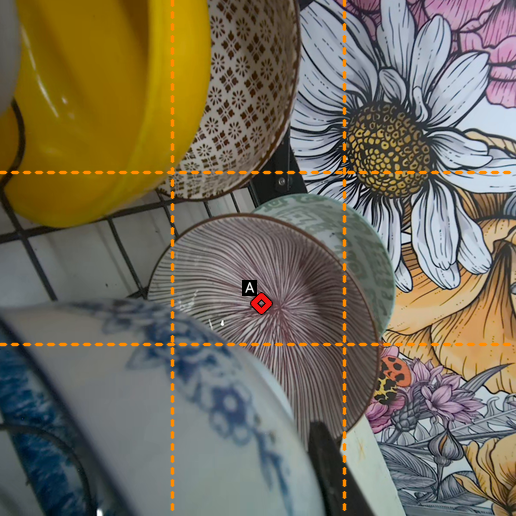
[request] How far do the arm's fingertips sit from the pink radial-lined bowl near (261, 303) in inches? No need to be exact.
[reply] Around 4 in to the pink radial-lined bowl near (261, 303).
